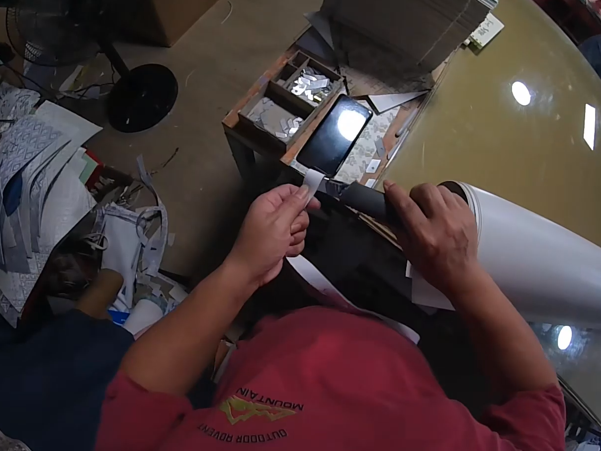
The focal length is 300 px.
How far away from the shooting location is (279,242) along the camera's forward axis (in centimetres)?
31.8

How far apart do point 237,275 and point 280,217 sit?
7.7 cm

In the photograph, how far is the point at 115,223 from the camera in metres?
1.240

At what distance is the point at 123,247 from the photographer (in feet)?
4.091

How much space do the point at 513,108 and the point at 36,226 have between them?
1193mm

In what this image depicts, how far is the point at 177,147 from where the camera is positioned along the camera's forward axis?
1391 millimetres

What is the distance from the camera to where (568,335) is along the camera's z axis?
2065 mm

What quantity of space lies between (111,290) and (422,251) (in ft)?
4.289

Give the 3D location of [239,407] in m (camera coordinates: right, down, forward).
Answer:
(-0.052, 0.155, 0.221)

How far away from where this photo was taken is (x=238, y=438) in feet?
0.615

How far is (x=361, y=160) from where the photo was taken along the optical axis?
1.739 feet

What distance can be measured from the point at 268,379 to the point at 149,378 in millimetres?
147

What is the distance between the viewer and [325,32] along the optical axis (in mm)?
547

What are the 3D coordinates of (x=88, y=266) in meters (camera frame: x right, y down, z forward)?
(-0.988, 0.180, 1.154)

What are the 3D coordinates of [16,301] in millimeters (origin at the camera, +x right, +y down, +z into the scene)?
(-788, 202, 540)

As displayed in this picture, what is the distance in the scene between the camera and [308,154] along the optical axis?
527mm
